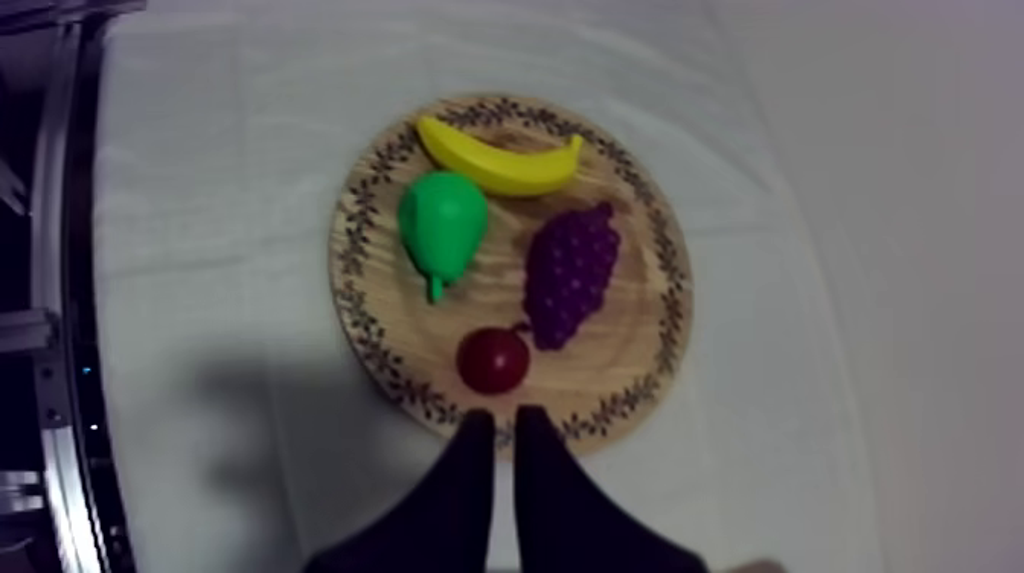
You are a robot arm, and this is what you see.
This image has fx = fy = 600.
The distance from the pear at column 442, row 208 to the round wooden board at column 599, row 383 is 0.180 m.
